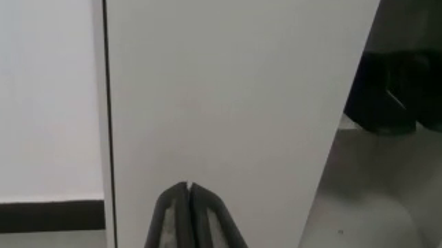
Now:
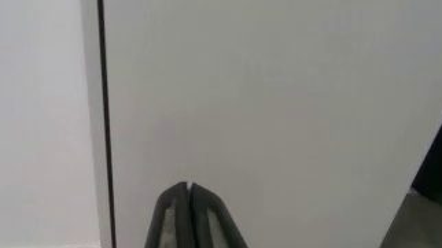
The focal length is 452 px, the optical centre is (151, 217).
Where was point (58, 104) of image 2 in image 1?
[66, 64]
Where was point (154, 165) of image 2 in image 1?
[145, 81]
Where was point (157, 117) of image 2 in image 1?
[147, 41]
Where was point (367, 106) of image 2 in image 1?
[302, 36]
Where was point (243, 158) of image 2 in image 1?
[212, 77]
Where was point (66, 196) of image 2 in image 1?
[71, 148]
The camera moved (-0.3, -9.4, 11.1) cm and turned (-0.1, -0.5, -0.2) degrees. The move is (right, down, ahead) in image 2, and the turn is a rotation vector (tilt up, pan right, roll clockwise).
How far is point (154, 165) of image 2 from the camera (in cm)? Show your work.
In image 1: (145, 81)
Lens distortion: small
Without the rotation = (145, 81) rotated by (0.1, 0.5, 0.2) degrees = (149, 80)
Disparity in y = 80 − 165 = -85 px
Pixels from centre = 80 − 217 = -137 px
Depth = (focal length × move down − pixels from centre × move ahead) ÷ disparity = (452 × (-9.4) − (-137) × 11.1) ÷ (-85) = (-4248.8 − (-1520.7)) ÷ (-85) = -2728.1 ÷ (-85) = 32.1 cm
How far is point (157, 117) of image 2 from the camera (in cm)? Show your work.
In image 1: (147, 41)
Lens distortion: small
Without the rotation = (147, 41) rotated by (0.1, 0.5, 0.2) degrees = (152, 40)
Disparity in y = 40 − 117 = -77 px
Pixels from centre = 40 − 217 = -177 px
Depth = (focal length × move down − pixels from centre × move ahead) ÷ disparity = (452 × (-9.4) − (-177) × 11.1) ÷ (-77) = (-4248.8 − (-1964.7)) ÷ (-77) = -2284.1 ÷ (-77) = 29.7 cm
